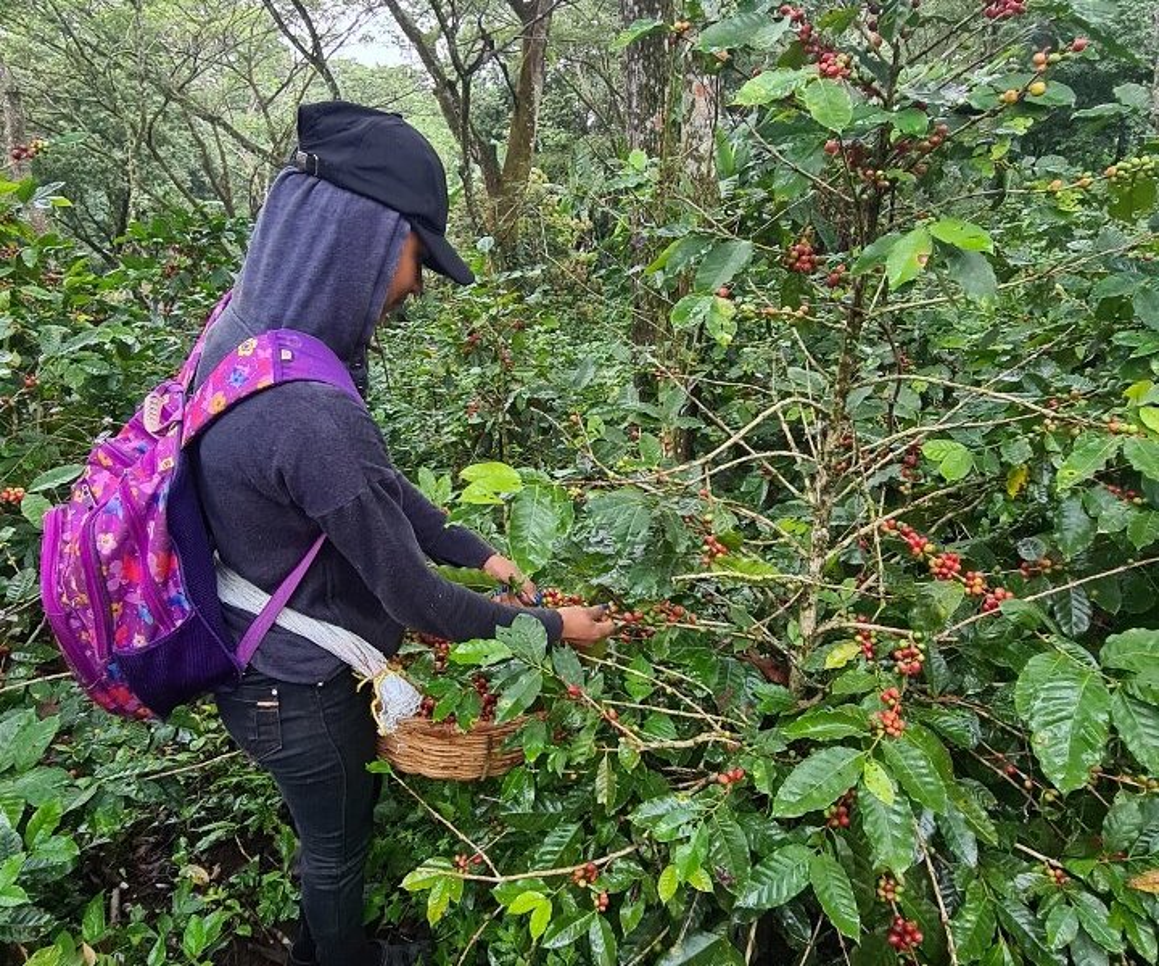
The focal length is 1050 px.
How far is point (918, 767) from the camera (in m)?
1.228
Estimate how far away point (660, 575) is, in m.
1.568
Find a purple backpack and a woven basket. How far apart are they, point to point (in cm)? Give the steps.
Purple backpack: at (163, 538), depth: about 155.5 cm
Woven basket: at (451, 749), depth: about 168.8 cm
Gap across the image: about 53.4 cm
Depth gap = 168.8 - 155.5 = 13.3 cm
Straight-line distance = sqrt(gap across the image^2 + depth gap^2) = sqrt(53.4^2 + 13.3^2) = 55.0 cm
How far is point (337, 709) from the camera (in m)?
1.715
